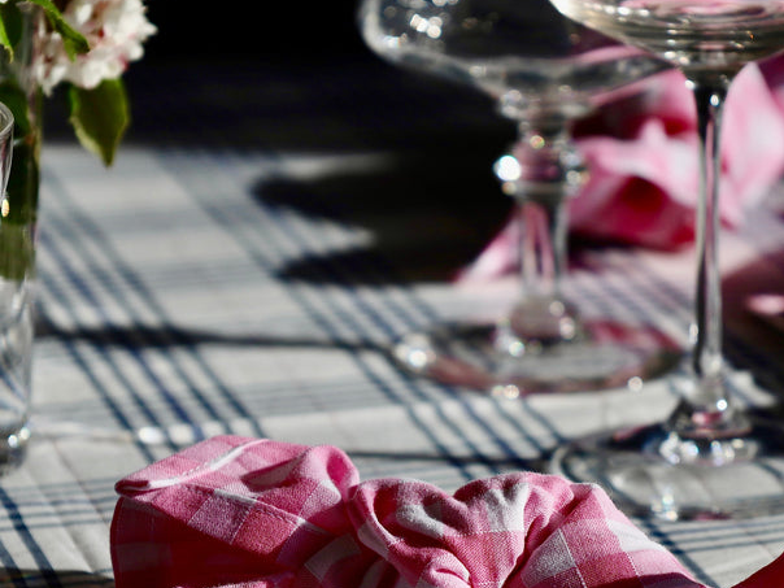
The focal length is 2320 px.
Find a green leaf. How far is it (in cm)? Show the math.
Location: (100, 117)
Opposite edges: (99, 83), (105, 164)
Apparent size = sqrt((105 - 99)**2 + (164 - 83)**2) = 81 px
Physical size ~ 2.1 cm
Depth = focal length * physical size / apparent size = 2320 * 2.1 / 81 = 60.1 cm
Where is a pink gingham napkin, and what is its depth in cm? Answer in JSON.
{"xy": [669, 151], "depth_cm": 75.9}
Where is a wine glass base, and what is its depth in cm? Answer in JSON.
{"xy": [713, 471], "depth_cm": 59.3}
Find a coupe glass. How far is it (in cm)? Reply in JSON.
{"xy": [538, 86], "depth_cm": 66.2}
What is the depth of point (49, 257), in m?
0.775
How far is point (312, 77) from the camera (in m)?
1.043
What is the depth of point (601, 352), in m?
0.695
